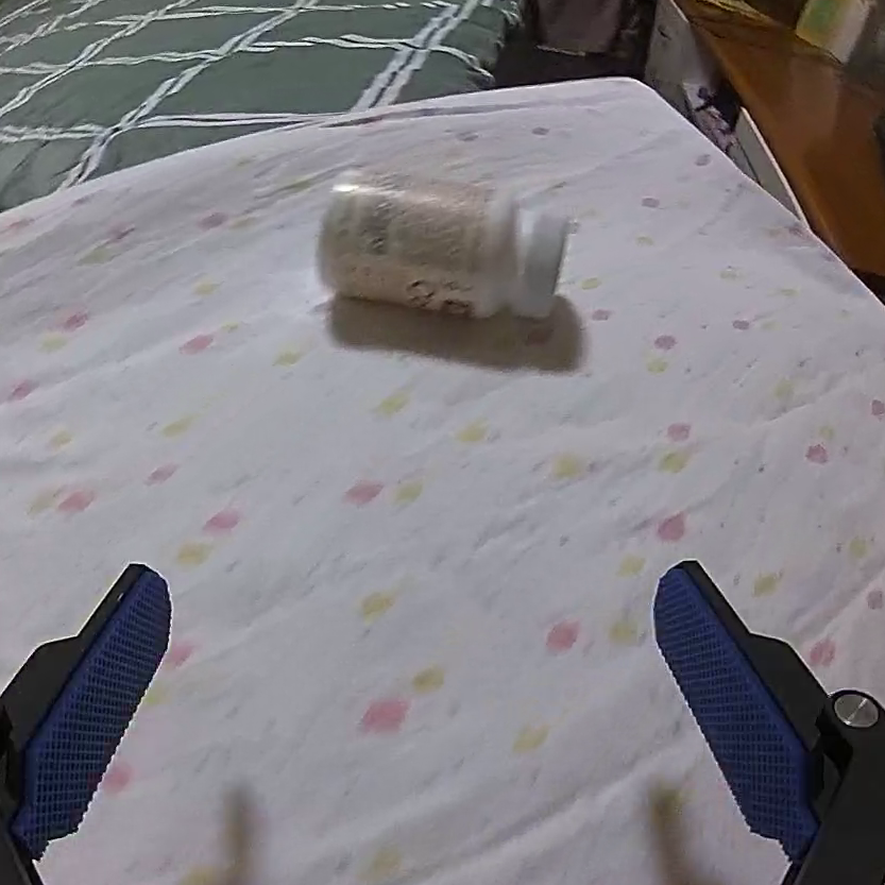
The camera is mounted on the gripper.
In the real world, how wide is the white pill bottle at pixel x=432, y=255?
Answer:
46mm
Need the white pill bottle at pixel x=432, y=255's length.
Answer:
82mm
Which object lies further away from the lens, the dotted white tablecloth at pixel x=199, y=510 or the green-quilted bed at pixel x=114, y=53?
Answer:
the green-quilted bed
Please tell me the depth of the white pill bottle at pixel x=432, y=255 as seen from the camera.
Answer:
212mm
